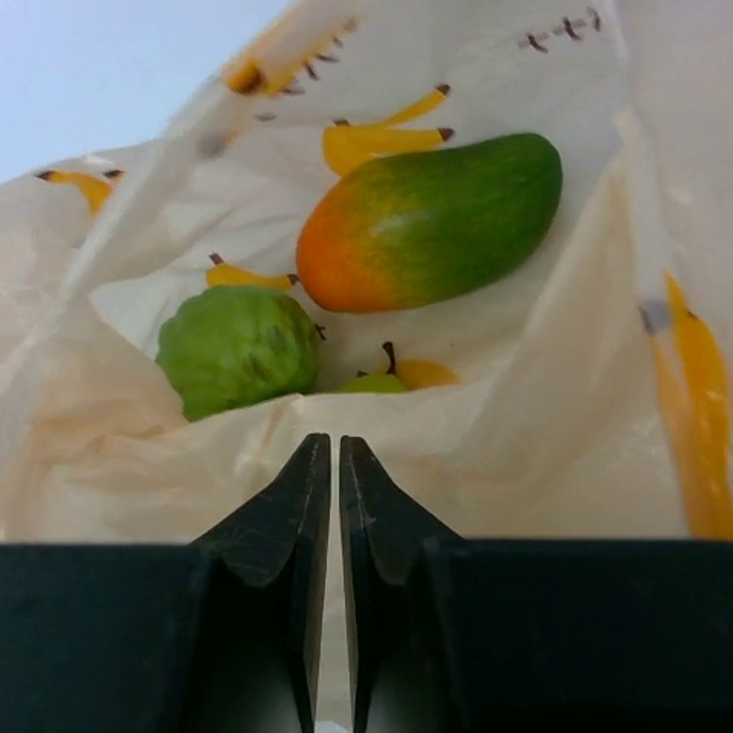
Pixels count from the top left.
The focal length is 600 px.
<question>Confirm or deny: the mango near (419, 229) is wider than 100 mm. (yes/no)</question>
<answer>no</answer>
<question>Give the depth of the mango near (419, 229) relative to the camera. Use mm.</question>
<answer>233</answer>
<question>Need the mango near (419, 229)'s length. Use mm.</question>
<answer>109</answer>
